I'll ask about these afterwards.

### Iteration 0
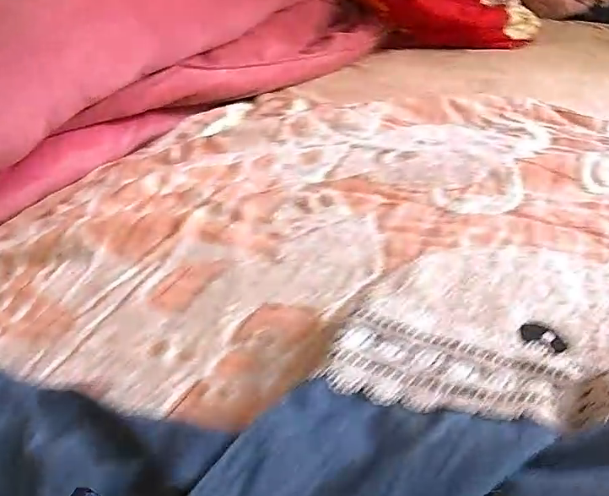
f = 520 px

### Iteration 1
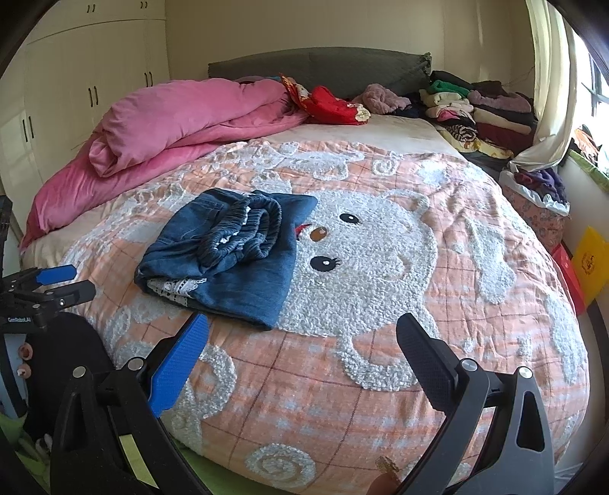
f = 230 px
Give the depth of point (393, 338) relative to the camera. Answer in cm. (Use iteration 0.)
About 27.5 centimeters
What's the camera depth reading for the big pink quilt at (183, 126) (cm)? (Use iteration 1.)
About 54.1 centimeters
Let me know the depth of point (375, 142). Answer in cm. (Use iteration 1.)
About 73.1 centimeters
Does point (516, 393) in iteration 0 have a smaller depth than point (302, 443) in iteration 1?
Nope
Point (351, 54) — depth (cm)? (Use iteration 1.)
About 144.8 centimeters
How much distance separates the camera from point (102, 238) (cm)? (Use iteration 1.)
About 34.8 centimeters
